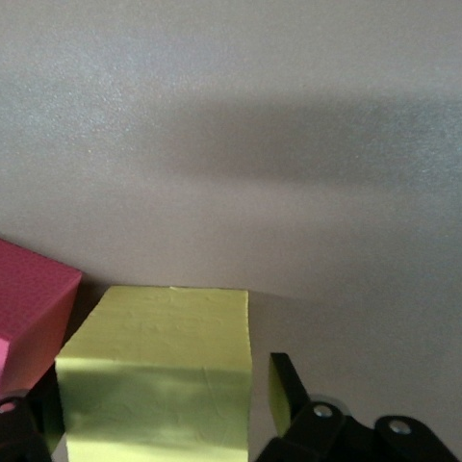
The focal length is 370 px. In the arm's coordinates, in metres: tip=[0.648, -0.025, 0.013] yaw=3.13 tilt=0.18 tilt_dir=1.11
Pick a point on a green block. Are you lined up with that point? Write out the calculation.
Green block: pixel (154, 371)
Going straight down, the gripper lands at: (176, 376)
Offset right in the image ≈ 0.000 m
Offset up in the image ≈ 0.031 m
Image right, in the arm's axes = (cos(yaw), sin(yaw)) = (cos(3.13), sin(3.13)) = (-1.000, 0.012)
Image up, in the arm's axes = (-sin(yaw), cos(yaw)) = (-0.012, -1.000)
Move = offset right × image right + offset up × image up = 0.000 × (-1.000, 0.012) + 0.031 × (-0.012, -1.000) = (0.000, -0.031) m
Target = tip + move = (0.648, -0.025) + (0.000, -0.031) = (0.648, -0.056) m
Distance to move = √(0.000² + (-0.031)²) = 0.031 m
Lined up (within 0.02 m)? 0.031 ≥ 0.02, so no
